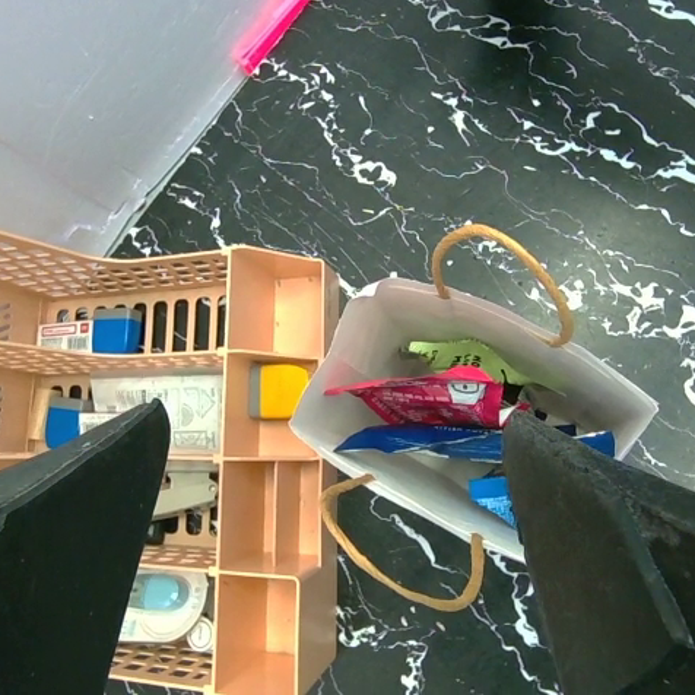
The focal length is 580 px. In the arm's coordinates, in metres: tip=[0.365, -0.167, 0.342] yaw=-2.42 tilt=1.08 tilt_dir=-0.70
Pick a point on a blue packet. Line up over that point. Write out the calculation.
Blue packet: pixel (460, 443)
Going straight down, the gripper lands at: (415, 439)
Offset right in the image ≈ 0.023 m
Offset up in the image ≈ -0.003 m
Image right, in the arm's axes = (cos(yaw), sin(yaw)) = (cos(-2.42), sin(-2.42)) = (-0.751, -0.661)
Image up, in the arm's axes = (-sin(yaw), cos(yaw)) = (0.661, -0.751)
Move = offset right · image right + offset up · image up = 0.023 · (-0.751, -0.661) + (-0.003) · (0.661, -0.751) = (-0.019, -0.013) m
Goal = tip + move = (0.365, -0.167) + (-0.019, -0.013) = (0.346, -0.180) m
Distance to move = √((-0.019)² + (-0.013)²) = 0.023 m
Lined up already (within 0.02 m)? 0.023 ≥ 0.02, so no
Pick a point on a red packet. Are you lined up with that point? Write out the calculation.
Red packet: pixel (460, 396)
Going straight down, the gripper lands at: (415, 439)
Offset right in the image ≈ 0.023 m
Offset up in the image ≈ 0.021 m
Image right, in the arm's axes = (cos(yaw), sin(yaw)) = (cos(-2.42), sin(-2.42)) = (-0.751, -0.661)
Image up, in the arm's axes = (-sin(yaw), cos(yaw)) = (0.661, -0.751)
Move = offset right · image right + offset up · image up = 0.023 · (-0.751, -0.661) + 0.021 · (0.661, -0.751) = (-0.003, -0.031) m
Goal = tip + move = (0.365, -0.167) + (-0.003, -0.031) = (0.362, -0.198) m
Distance to move = √((-0.003)² + (-0.031)²) = 0.031 m
Lined up (within 0.02 m)? 0.031 ≥ 0.02, so no
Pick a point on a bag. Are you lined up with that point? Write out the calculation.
Bag: pixel (396, 311)
Going straight down, the gripper lands at: (415, 439)
Offset right in the image ≈ -0.009 m
Offset up in the image ≈ 0.067 m
Image right, in the arm's axes = (cos(yaw), sin(yaw)) = (cos(-2.42), sin(-2.42)) = (-0.751, -0.661)
Image up, in the arm's axes = (-sin(yaw), cos(yaw)) = (0.661, -0.751)
Move = offset right · image right + offset up · image up = -0.009 · (-0.751, -0.661) + 0.067 · (0.661, -0.751) = (0.051, -0.044) m
Goal = tip + move = (0.365, -0.167) + (0.051, -0.044) = (0.416, -0.211) m
Distance to move = √(0.051² + (-0.044)²) = 0.067 m
Lined up (within 0.02 m)? 0.067 ≥ 0.02, so no
